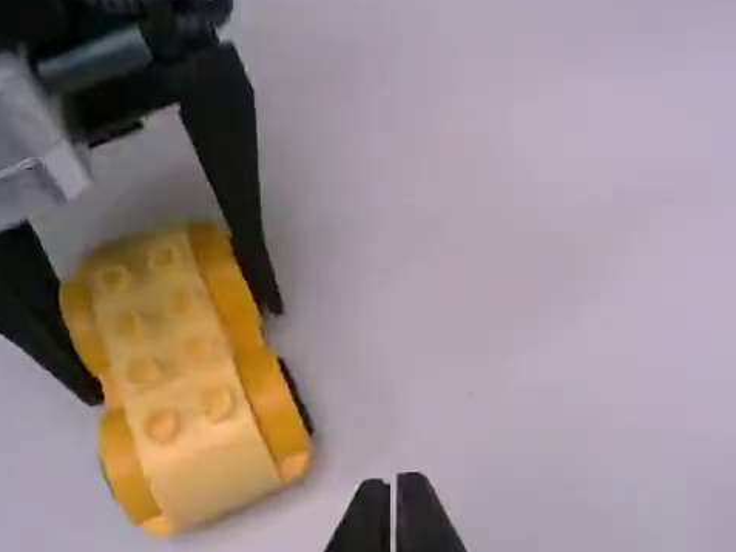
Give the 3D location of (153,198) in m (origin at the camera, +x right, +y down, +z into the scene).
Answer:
(-0.087, -0.032, 0.250)

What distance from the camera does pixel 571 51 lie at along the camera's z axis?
0.906 feet

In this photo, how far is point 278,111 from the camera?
26.8cm

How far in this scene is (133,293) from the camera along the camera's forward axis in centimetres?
18.5

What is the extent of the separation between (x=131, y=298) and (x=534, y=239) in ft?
0.47

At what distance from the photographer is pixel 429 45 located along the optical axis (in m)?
0.28

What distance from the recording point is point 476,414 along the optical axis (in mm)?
202

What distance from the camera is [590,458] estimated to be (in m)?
0.19

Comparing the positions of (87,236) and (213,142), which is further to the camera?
(87,236)

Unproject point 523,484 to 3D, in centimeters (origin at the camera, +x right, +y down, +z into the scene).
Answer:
(5.0, 6.7, 19.0)

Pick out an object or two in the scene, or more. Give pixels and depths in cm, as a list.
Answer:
- yellow car (175, 358): 17.5 cm

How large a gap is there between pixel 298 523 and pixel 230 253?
0.09 metres

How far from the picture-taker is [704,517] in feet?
0.60

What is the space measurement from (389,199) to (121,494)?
14.1cm

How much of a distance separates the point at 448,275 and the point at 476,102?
3.40 inches

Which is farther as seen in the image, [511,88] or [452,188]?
[511,88]

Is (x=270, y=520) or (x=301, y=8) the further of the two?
(x=301, y=8)

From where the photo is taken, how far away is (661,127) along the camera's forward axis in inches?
9.99
